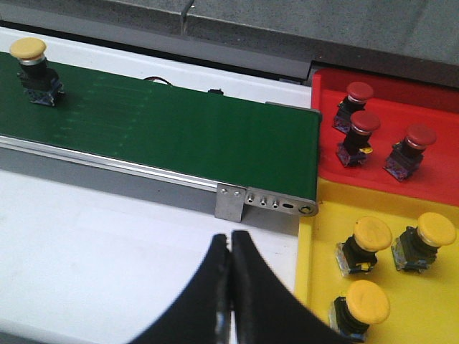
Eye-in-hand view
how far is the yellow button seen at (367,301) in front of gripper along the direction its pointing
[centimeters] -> 15.1
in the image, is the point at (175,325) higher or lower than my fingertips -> Lower.
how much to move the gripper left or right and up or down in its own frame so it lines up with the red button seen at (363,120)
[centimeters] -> right: 17.3; down: 3.8
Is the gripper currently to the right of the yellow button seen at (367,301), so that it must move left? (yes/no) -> No.
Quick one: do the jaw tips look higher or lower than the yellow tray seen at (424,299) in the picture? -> Higher.
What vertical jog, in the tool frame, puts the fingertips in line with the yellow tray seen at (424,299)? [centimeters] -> down: 20.6
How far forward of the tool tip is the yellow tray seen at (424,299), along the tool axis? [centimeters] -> 21.9
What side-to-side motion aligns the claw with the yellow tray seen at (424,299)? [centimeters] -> right: 21.3
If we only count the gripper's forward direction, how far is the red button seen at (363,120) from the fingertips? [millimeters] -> 357
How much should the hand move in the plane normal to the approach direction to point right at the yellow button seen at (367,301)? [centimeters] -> right: 11.8; down: 15.0
